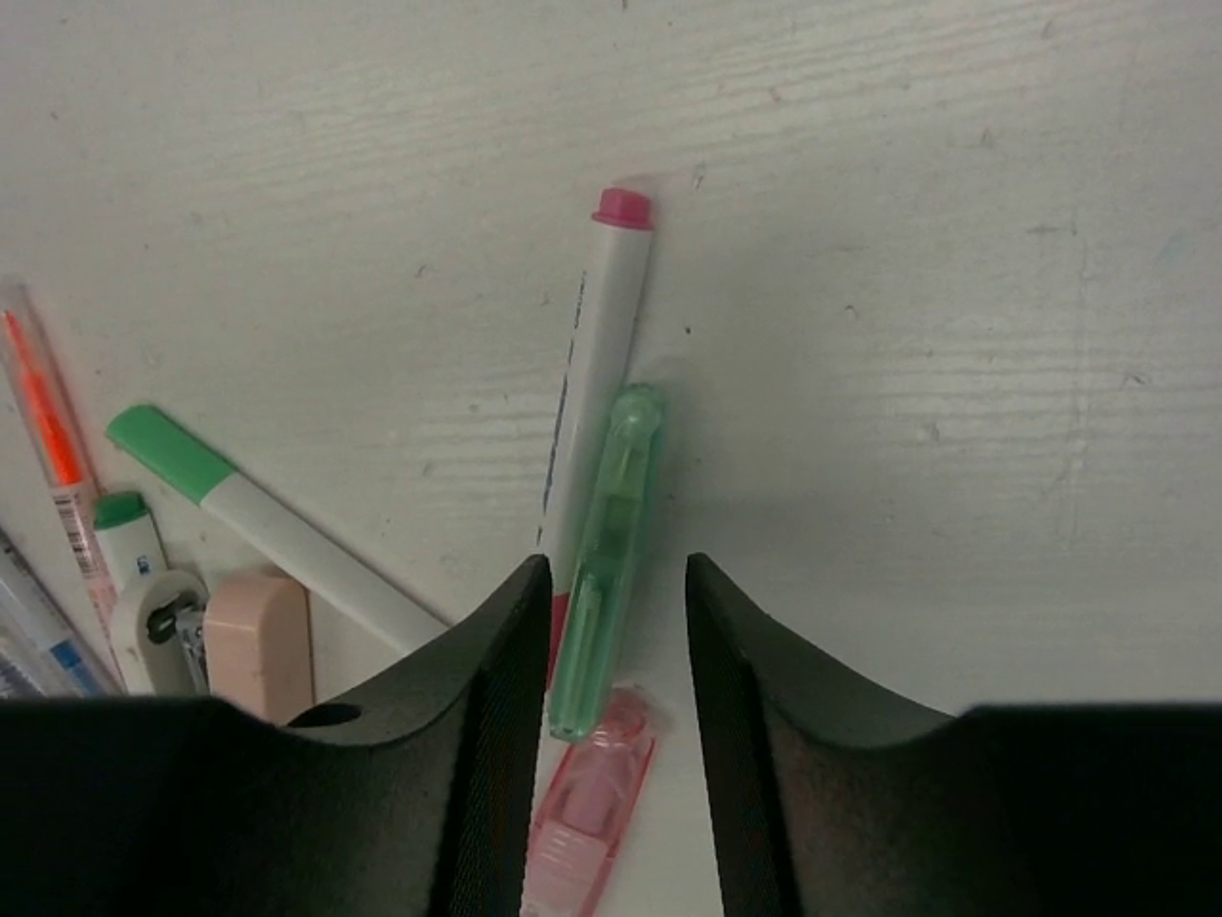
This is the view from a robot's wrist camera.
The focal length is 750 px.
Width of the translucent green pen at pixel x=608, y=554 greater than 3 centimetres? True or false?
false

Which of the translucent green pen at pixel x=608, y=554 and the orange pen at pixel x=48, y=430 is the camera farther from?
orange pen

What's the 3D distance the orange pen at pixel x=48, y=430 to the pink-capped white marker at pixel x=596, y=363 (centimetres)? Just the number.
14.9

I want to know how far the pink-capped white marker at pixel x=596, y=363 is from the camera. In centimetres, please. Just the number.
15.8

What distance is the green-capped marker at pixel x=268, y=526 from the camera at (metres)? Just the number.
0.190

